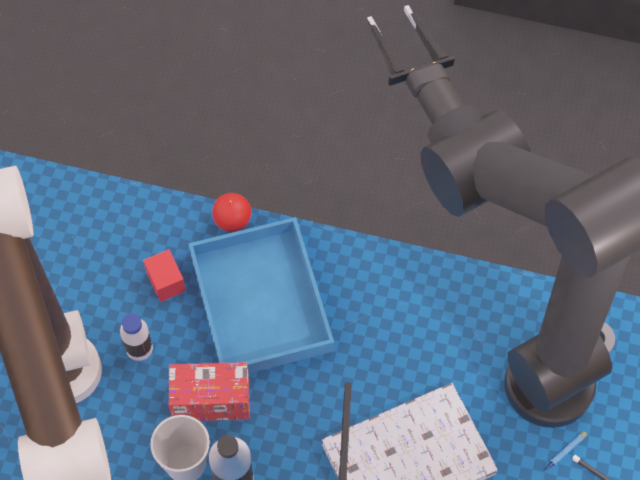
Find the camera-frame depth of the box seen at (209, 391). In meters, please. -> 2.03 metres
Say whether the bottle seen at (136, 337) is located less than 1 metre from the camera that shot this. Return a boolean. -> false
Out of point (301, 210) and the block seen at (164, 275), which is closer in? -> the block seen at (164, 275)
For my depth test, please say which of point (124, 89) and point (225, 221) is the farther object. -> point (124, 89)
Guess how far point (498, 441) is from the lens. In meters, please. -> 2.08 metres
